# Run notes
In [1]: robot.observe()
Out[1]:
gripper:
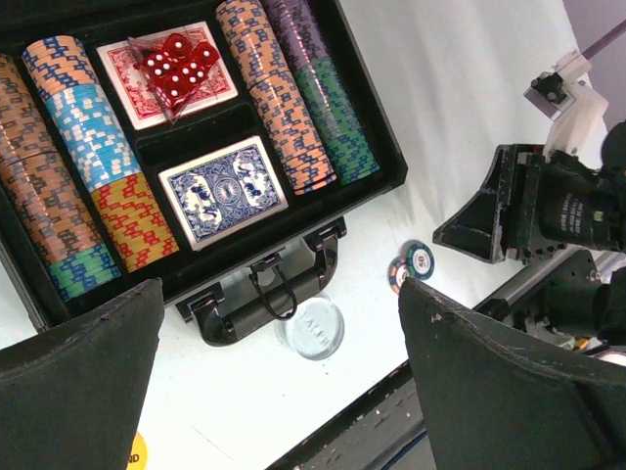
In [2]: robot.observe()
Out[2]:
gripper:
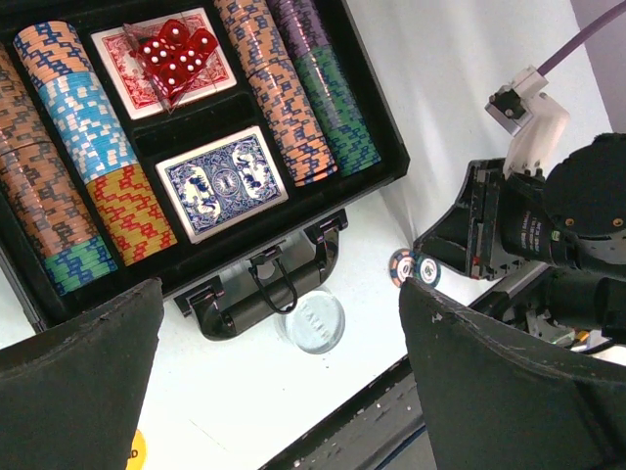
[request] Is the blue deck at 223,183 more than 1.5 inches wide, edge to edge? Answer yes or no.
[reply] Yes.
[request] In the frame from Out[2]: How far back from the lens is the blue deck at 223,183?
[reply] About 13.0 inches.
